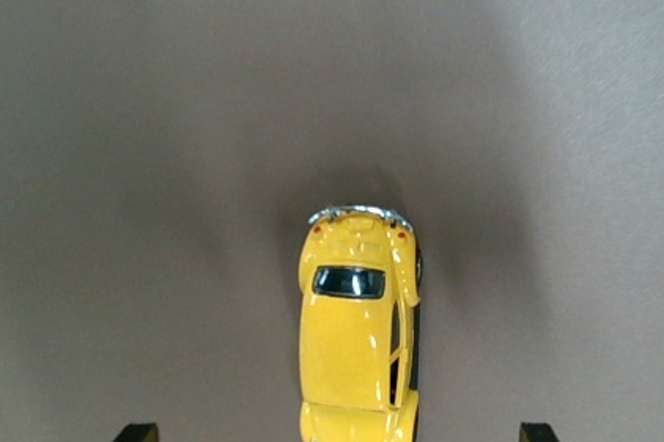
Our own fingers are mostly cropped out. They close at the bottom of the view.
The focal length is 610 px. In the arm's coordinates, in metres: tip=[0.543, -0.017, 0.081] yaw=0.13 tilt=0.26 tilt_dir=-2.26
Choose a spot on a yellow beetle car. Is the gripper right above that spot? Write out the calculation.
Yellow beetle car: pixel (362, 265)
Where the gripper would land: (379, 340)
Gap right in the image ≈ -0.008 m
Gap up in the image ≈ 0.025 m
Image right, in the arm's axes = (cos(yaw), sin(yaw)) = (cos(0.13), sin(0.13)) = (0.992, 0.130)
Image up, in the arm's axes = (-sin(yaw), cos(yaw)) = (-0.130, 0.992)
Move = gap right * image right + gap up * image up = -0.008 * (0.992, 0.130) + 0.025 * (-0.130, 0.992) = (-0.011, 0.024) m
New position = tip + move = (0.543, -0.017) + (-0.011, 0.024) = (0.532, 0.007) m
Distance to move = sqrt((-0.011)^2 + 0.024^2) = 0.026 m
Lined up (within 0.02 m)? 0.026 >= 0.02, so no
